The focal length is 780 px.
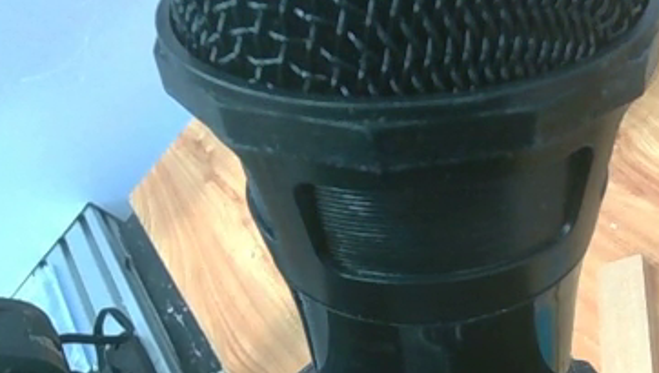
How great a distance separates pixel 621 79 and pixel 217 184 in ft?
2.057

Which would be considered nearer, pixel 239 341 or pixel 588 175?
pixel 588 175

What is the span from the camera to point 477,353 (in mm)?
92

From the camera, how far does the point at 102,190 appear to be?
815 mm

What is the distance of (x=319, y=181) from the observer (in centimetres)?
7.8

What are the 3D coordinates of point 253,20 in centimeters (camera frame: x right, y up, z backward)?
(-0.6, 1.4, -7.3)

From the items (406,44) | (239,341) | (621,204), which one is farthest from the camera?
(239,341)

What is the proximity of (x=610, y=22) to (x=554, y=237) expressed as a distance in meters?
0.024

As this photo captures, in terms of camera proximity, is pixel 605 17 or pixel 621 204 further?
pixel 621 204

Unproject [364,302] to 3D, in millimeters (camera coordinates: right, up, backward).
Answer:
(4, -13, -88)

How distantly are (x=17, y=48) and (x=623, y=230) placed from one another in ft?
1.805

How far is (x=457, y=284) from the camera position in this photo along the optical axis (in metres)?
0.085

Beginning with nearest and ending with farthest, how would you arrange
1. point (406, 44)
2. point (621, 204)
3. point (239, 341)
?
point (406, 44)
point (621, 204)
point (239, 341)

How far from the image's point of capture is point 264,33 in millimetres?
73

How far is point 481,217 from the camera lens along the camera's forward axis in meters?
0.079

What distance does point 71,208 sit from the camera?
2.658 ft

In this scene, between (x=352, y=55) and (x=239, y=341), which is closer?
(x=352, y=55)

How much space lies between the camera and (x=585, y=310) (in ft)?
1.259

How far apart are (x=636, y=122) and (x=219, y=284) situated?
335mm

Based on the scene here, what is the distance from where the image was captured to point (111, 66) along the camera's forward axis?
0.769 metres

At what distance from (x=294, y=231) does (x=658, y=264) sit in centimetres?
33.0

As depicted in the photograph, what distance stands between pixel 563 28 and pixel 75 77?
73.5 cm

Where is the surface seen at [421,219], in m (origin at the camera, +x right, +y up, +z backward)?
(0.009, -0.003, -0.079)
